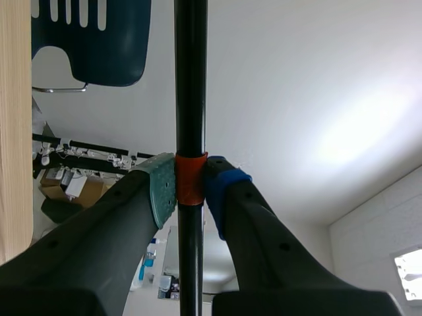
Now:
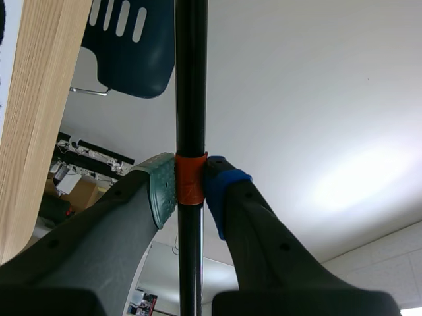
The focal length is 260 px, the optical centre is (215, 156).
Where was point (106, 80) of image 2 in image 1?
[82, 76]
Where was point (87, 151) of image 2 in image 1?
[86, 152]
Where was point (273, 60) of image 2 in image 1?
[249, 22]
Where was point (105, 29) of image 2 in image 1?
[68, 22]
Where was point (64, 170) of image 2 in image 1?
[69, 174]
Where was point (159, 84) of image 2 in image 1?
[137, 69]
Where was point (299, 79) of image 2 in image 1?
[280, 37]
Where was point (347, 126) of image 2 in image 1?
[338, 77]
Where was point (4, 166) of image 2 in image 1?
out of view
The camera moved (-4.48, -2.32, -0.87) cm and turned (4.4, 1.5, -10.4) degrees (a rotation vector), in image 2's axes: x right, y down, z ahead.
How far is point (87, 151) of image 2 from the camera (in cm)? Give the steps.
Match in image 1: (86, 152)
Lens distortion: small
Without the rotation = (86, 152) rotated by (-4.4, -1.5, 10.4) degrees = (79, 148)
Disparity in x = 79 - 87 = -8 px, too small to triangulate
Depth ≈ 157.0 cm
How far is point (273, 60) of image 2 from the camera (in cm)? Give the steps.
Match in image 1: (249, 22)
Lens distortion: small
Without the rotation = (249, 22) rotated by (-4.4, -1.5, 10.4) degrees = (262, 54)
Disparity in x = 262 - 273 = -11 px
Pixels from centre = 262 - 215 = 47 px
Depth = (focal length × move right - pixels from centre × move ahead) / disparity = (260 × (-4.48) - 47 × (-0.87)) / (-11) = (-1164.8 - (-40.89)) / (-11) = -1123.91 / (-11) = 102.2 cm
